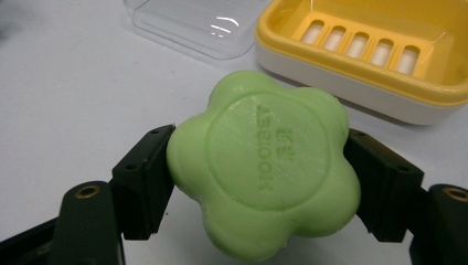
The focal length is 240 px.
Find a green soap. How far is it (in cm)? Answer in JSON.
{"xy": [257, 162], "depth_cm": 6.7}
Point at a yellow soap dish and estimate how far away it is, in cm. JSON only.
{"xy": [378, 51], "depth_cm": 17.5}
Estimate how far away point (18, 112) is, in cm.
18.6
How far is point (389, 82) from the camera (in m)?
0.128
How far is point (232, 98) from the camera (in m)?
0.072
